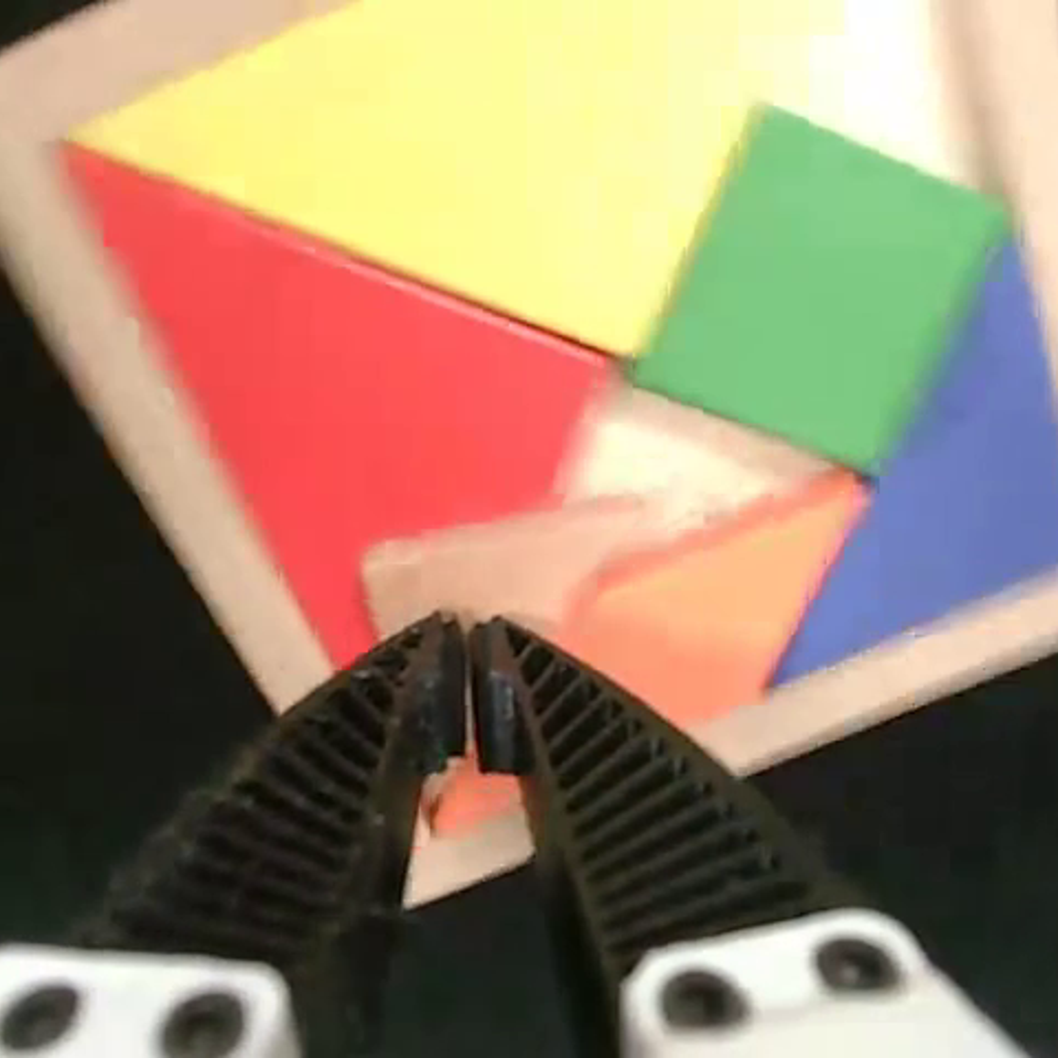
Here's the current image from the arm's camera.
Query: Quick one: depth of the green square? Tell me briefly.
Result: About 12.2 cm.
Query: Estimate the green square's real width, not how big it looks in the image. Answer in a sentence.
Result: It's about 3.4 cm across.
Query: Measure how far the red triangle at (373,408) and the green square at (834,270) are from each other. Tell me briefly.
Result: Around 5.9 cm.
